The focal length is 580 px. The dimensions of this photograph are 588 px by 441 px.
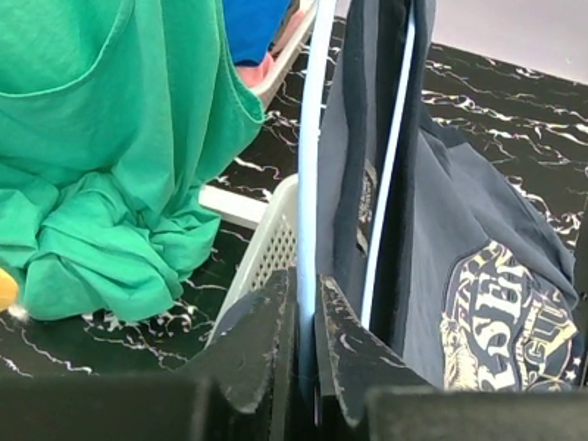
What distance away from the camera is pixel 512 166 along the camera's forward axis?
732 millimetres

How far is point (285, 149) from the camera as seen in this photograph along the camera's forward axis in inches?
30.15

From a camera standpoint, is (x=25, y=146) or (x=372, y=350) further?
(x=25, y=146)

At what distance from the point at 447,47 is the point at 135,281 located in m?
0.596

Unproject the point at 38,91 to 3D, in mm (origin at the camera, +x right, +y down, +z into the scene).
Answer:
(-228, -115, 517)

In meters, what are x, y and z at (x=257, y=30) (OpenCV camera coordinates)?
(-0.043, -0.231, 0.694)

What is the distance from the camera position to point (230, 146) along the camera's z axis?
24.53 inches

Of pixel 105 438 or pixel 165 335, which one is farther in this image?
pixel 165 335

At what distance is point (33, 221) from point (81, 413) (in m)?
0.613

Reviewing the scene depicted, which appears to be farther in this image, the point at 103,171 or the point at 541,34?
the point at 541,34

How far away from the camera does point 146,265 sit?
0.597m

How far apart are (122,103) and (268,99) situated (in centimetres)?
26.6

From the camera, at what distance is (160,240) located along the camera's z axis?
634mm

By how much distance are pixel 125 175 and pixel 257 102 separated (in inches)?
6.29

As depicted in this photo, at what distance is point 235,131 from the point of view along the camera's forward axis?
602mm

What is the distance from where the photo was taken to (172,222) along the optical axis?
0.650m

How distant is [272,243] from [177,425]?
531 mm

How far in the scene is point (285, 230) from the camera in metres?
0.595

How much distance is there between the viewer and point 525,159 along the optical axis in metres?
0.739

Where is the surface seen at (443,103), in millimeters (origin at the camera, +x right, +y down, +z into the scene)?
(213, -167, 807)

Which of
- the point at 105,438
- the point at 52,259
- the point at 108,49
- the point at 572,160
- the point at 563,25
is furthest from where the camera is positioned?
the point at 563,25

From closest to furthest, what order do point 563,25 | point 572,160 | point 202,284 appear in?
point 202,284, point 572,160, point 563,25

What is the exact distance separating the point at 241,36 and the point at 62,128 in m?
0.256
